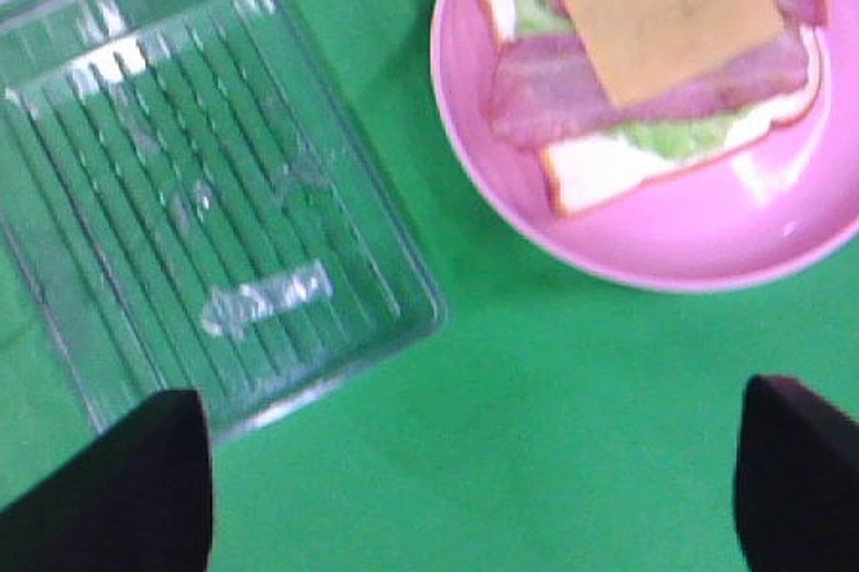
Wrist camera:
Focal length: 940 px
tool tip to the plate seen at (754, 215), distance please
(a) 0.32 metres (b) 0.66 metres

(a) 0.32 metres

